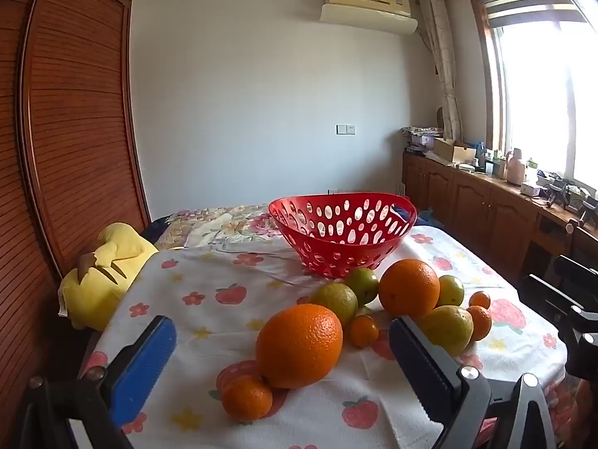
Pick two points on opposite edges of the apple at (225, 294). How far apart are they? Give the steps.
True size ≈ 4.8 cm
Endpoints: (215, 294), (246, 294)
Size in pixels = 246 - 215 = 31 px
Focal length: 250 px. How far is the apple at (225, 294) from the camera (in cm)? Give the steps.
Depth = focal length · true size / size in pixels = 250 · 4.8 / 31 = 38.7 cm
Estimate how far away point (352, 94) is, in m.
1.892
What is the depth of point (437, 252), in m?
0.445
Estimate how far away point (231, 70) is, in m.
1.739
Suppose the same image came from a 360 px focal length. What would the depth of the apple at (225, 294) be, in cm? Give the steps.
Depth = focal length · true size / size in pixels = 360 · 4.8 / 31 = 55.7 cm
